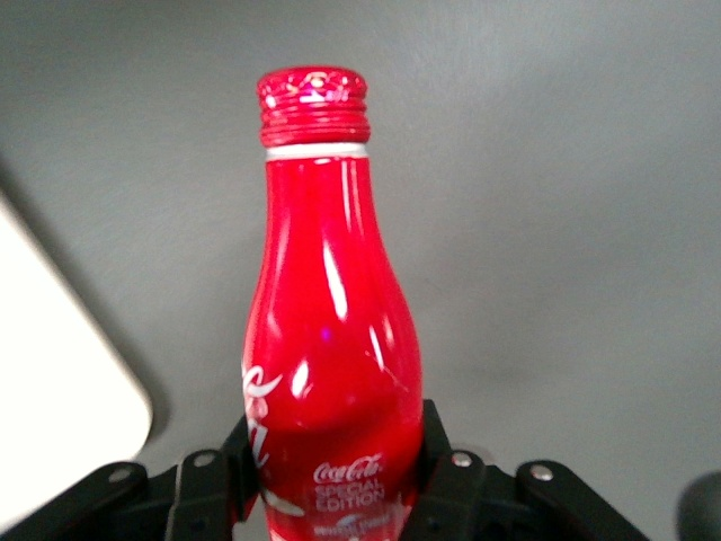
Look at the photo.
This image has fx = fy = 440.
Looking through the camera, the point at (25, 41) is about 24.5 cm away.
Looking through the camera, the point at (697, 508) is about 32.5 cm away.
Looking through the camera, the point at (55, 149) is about 25.7 cm away.
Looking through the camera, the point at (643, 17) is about 25.5 cm away.
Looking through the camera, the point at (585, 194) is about 27.6 cm away.
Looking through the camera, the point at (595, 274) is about 28.8 cm away.
